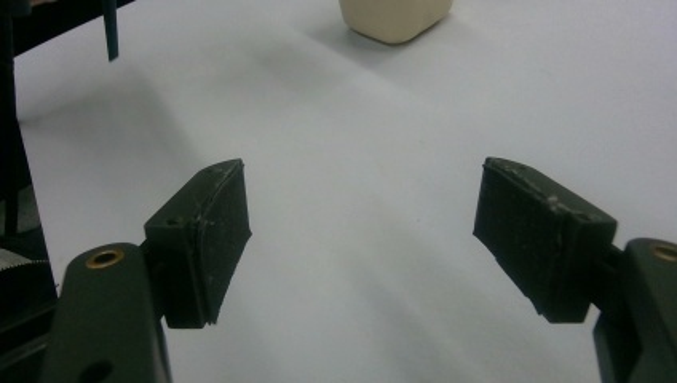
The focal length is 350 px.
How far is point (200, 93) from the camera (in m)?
0.315
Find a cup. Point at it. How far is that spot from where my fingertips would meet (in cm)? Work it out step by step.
Where the fingertips would meet: pixel (365, 211), depth ≈ 11.2 cm
Cup: pixel (395, 18), depth ≈ 27.6 cm
Forward = object depth − fingertip depth = 27.6 − 11.2 = 16.4 cm
Right of the fingertips ≈ 3.7 cm
Down from the fingertips ≈ -14.5 cm
Total distance = √(forward² + right² + down²) = √(16.4² + 3.7² + (-14.5)²) = 22.2 cm
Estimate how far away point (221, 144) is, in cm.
26.6
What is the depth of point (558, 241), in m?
0.072
